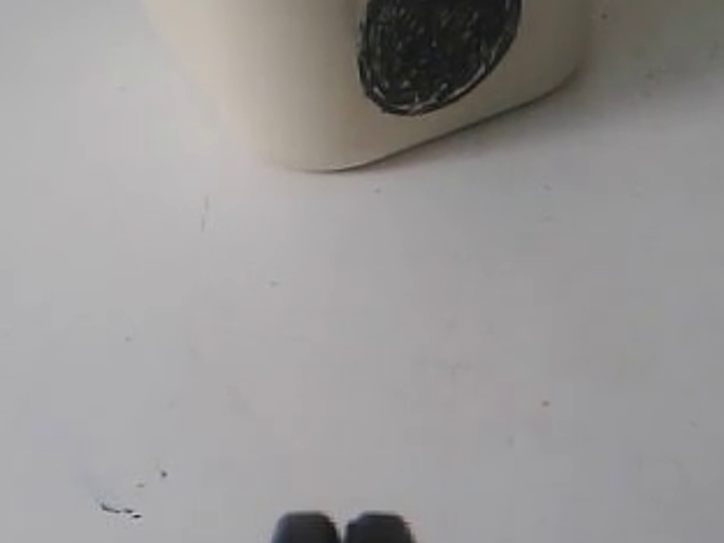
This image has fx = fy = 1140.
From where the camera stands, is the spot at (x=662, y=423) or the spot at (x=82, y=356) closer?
spot at (x=662, y=423)
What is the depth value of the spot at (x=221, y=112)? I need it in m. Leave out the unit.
0.479
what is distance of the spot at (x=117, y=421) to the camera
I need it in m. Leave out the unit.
0.372
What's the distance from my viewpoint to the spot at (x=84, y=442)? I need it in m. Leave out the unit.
0.367
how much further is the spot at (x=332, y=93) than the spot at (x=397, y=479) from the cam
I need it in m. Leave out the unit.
0.103
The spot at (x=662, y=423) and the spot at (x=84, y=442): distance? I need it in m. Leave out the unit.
0.180
